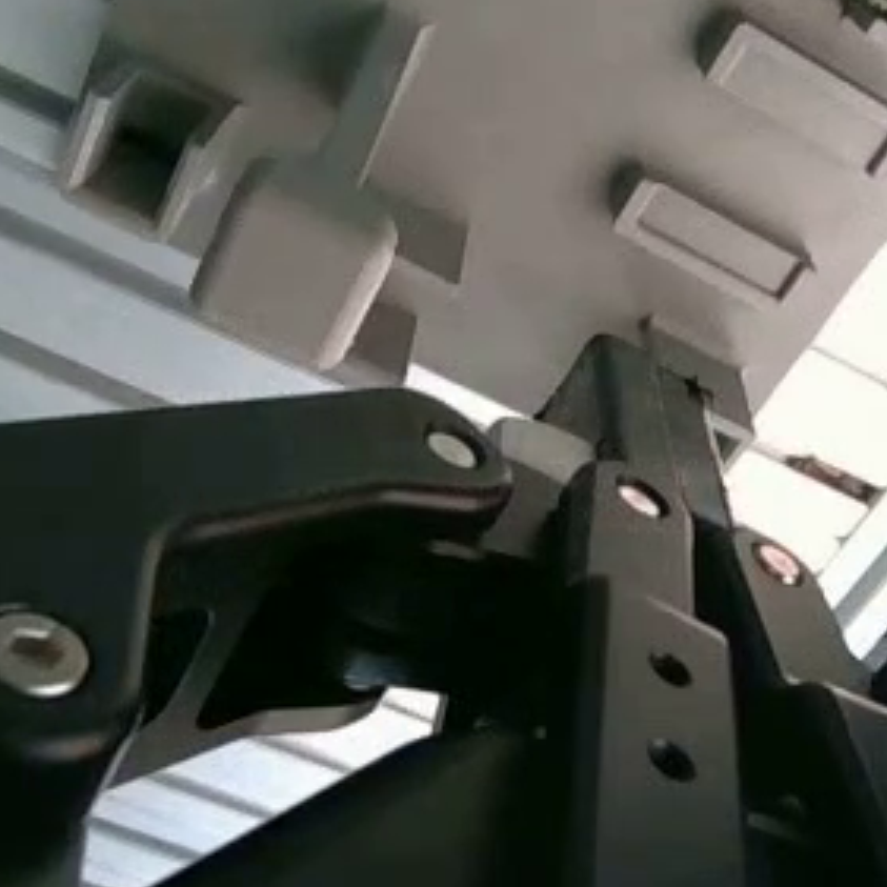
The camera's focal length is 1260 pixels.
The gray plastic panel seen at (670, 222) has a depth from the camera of 35 cm.
